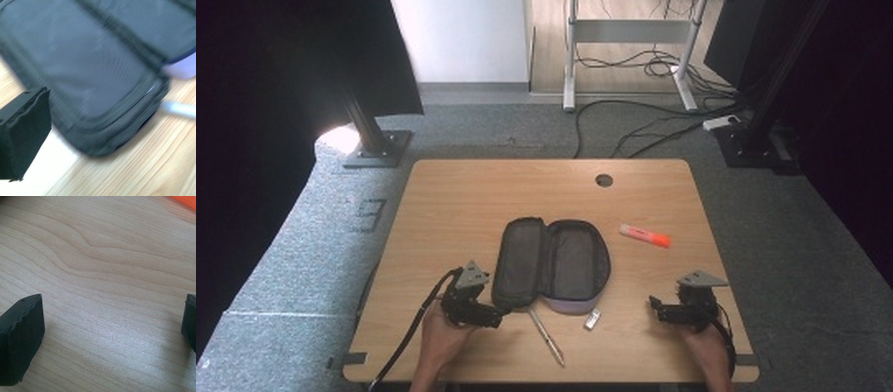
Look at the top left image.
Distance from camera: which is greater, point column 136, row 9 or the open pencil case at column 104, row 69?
Point column 136, row 9
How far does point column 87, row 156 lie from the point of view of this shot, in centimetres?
~15.0 centimetres
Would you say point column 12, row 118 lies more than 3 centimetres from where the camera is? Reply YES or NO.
YES
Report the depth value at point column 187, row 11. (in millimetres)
~225 millimetres
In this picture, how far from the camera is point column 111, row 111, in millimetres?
~147 millimetres
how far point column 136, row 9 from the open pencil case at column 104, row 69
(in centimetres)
~12.3 centimetres
